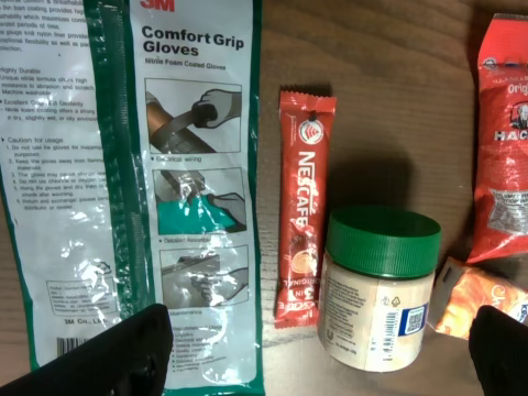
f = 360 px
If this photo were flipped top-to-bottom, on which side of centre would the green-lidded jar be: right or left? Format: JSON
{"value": "right"}
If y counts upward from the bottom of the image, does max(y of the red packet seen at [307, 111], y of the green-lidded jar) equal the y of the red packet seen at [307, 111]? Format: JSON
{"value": "yes"}
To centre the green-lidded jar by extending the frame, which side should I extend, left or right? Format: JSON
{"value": "right"}
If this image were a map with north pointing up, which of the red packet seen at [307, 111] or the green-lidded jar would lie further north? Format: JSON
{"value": "the red packet"}
